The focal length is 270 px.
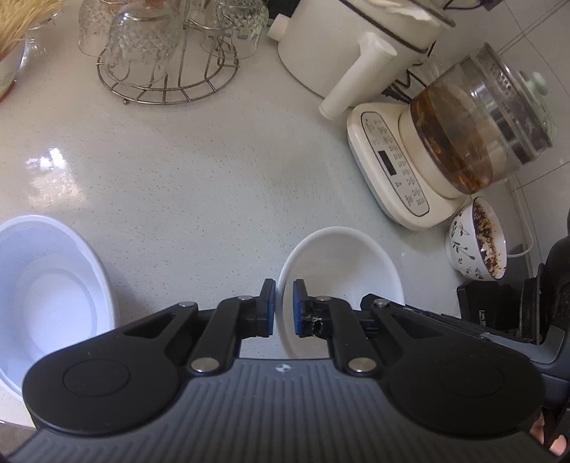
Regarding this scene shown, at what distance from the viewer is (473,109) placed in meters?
0.210

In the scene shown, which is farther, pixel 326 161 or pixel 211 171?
pixel 326 161

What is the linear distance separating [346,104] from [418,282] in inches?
8.72

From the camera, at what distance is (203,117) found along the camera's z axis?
239 millimetres

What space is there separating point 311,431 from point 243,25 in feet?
0.979

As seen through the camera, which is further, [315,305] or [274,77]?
[274,77]

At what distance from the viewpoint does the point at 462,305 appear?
12.23 inches

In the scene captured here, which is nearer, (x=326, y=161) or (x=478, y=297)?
(x=326, y=161)

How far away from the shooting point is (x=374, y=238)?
0.279 m

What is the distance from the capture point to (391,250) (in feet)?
0.935

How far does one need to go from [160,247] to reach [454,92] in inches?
12.97

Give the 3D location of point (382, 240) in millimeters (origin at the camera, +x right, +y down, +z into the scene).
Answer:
(108, 19, 283)

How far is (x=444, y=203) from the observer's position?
30.4 centimetres

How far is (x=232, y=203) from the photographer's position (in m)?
0.224

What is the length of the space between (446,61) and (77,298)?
3.035 feet

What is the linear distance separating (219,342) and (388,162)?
265 mm

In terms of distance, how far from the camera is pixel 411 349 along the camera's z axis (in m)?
0.062

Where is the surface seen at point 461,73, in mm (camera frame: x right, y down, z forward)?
(197, -167, 213)

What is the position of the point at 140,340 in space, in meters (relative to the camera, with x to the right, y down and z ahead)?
(-0.042, 0.034, 0.064)

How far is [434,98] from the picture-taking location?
0.836 feet

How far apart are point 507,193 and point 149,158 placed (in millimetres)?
847

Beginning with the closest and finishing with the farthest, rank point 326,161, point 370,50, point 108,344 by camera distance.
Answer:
point 108,344
point 370,50
point 326,161

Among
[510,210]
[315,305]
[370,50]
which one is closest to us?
[315,305]
